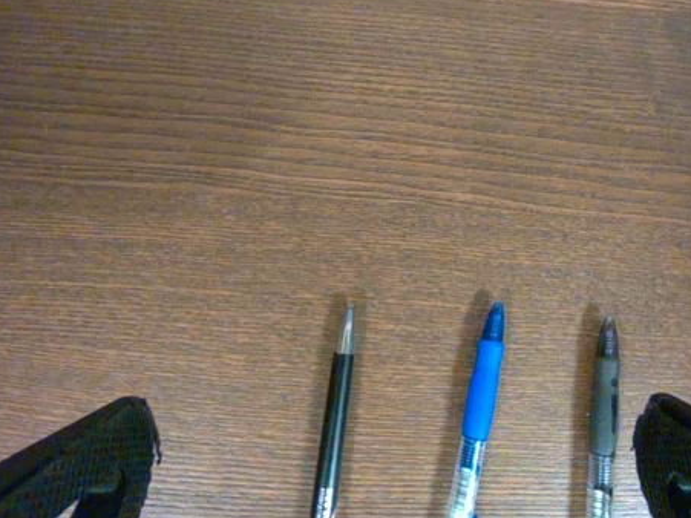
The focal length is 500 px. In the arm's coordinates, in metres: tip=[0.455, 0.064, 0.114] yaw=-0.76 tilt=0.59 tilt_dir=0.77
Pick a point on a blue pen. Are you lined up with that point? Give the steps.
Blue pen: pixel (483, 391)
Spot straight below the gripper: (393, 360)
Error right in the picture ≈ 0.037 m
Error up in the picture ≈ -0.012 m
Picture right, in the arm's axes = (cos(yaw), sin(yaw)) = (cos(-0.76), sin(-0.76)) = (0.725, -0.689)
Picture up, in the arm's axes = (-sin(yaw), cos(yaw)) = (0.689, 0.725)
Move = error right × picture right + error up × picture up = 0.037 × (0.725, -0.689) + (-0.012) × (0.689, 0.725) = (0.019, -0.034) m
New position = tip + move = (0.455, 0.064) + (0.019, -0.034) = (0.474, 0.030) m
Length of the move = √(0.019² + (-0.034)²) = 0.039 m
Lined up (within 0.02 m)? 0.039 ≥ 0.02, so no
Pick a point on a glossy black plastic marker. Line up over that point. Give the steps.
Glossy black plastic marker: pixel (339, 380)
Spot straight below the gripper: (393, 360)
Error right in the picture ≈ -0.023 m
Error up in the picture ≈ -0.008 m
Picture right, in the arm's axes = (cos(yaw), sin(yaw)) = (cos(-0.76), sin(-0.76)) = (0.725, -0.689)
Picture up, in the arm's axes = (-sin(yaw), cos(yaw)) = (0.689, 0.725)
Move = error right × picture right + error up × picture up = -0.023 × (0.725, -0.689) + (-0.008) × (0.689, 0.725) = (-0.022, 0.010) m
New position = tip + move = (0.455, 0.064) + (-0.022, 0.010) = (0.433, 0.074) m
Length of the move = √((-0.022)² + 0.010²) = 0.024 m
Lined up before moving (within 0.02 m)? 0.024 ≥ 0.02, so no
